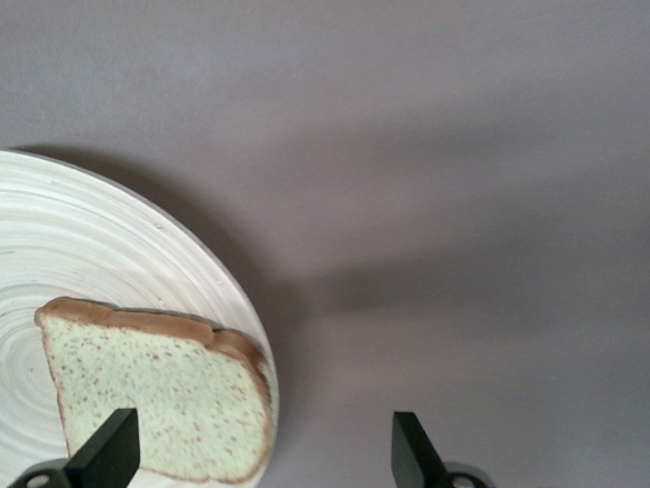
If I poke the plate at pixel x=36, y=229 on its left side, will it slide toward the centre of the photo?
yes
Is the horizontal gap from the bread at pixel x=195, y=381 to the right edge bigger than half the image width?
yes
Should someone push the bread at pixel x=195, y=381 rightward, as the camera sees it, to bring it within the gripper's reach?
yes
